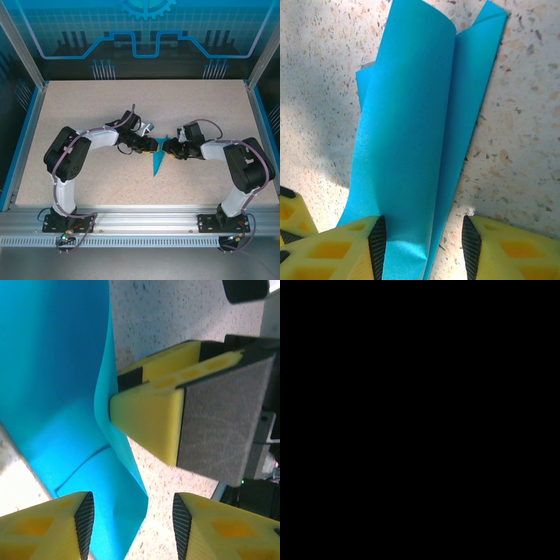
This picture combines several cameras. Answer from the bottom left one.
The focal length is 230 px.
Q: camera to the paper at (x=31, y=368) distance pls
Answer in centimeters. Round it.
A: About 10 centimeters from the camera.
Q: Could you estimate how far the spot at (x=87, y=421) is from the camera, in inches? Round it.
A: About 5 inches from the camera.
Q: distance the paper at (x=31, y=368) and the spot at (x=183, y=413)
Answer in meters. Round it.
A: ~0.07 meters
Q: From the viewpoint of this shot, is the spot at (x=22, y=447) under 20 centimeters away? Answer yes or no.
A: Yes
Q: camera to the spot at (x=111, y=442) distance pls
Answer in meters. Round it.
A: 0.13 meters from the camera.
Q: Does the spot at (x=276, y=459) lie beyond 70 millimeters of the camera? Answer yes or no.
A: Yes
